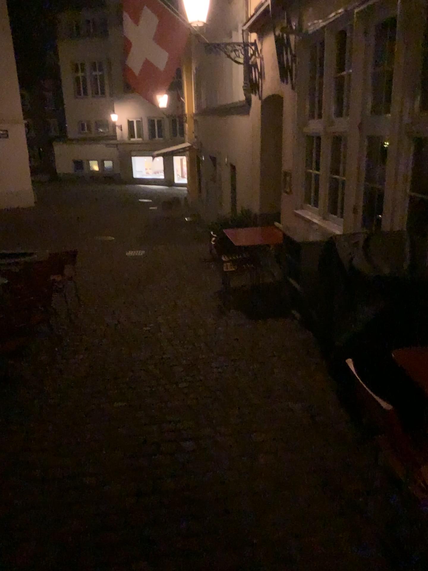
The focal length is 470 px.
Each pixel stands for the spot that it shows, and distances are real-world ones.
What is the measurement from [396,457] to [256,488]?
2.86 feet

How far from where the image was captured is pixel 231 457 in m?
2.63

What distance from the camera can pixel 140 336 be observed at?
4699 millimetres

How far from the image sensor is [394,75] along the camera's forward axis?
3.53 metres

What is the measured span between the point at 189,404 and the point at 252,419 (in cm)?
50

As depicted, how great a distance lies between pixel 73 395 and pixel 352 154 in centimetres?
325

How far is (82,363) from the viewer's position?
4.12m

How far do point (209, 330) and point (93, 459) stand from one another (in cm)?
230

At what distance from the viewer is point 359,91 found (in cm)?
422

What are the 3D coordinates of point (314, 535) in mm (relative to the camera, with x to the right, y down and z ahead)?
(430, 1087, 2012)

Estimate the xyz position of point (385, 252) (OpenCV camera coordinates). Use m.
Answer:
(1.08, -0.17, 2.96)

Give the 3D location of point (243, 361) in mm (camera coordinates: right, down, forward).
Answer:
(252, 692, 3998)

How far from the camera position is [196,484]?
2.41 m

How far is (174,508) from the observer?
7.31ft

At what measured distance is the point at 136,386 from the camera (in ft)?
12.0

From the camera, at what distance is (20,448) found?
2.80 m

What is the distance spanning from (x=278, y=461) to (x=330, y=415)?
0.63m
